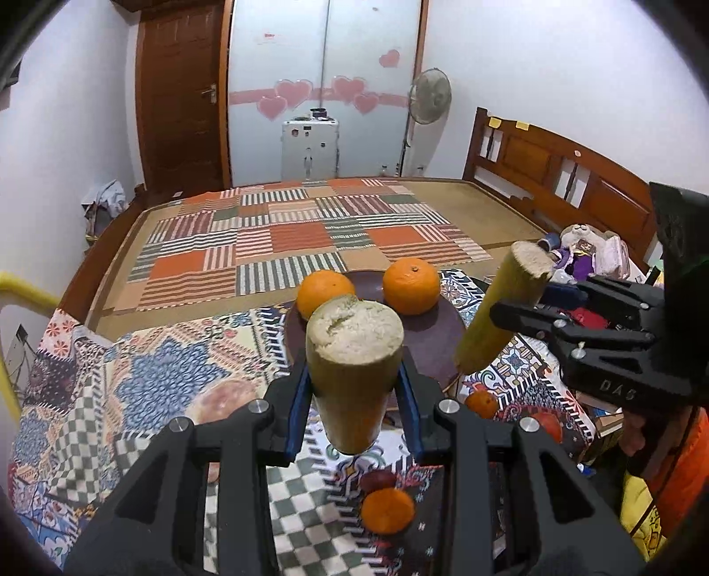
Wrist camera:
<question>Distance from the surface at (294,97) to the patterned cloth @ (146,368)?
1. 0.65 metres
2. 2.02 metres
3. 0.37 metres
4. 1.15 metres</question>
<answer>2</answer>
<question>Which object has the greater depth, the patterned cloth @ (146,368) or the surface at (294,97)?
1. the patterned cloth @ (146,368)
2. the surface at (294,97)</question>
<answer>2</answer>
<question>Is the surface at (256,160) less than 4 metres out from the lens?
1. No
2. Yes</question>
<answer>2</answer>
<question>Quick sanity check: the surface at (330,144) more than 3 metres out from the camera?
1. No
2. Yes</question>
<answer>1</answer>
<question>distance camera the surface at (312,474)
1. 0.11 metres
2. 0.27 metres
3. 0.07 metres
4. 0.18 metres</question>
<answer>4</answer>
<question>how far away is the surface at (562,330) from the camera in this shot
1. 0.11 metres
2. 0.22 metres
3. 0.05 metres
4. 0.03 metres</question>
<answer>1</answer>
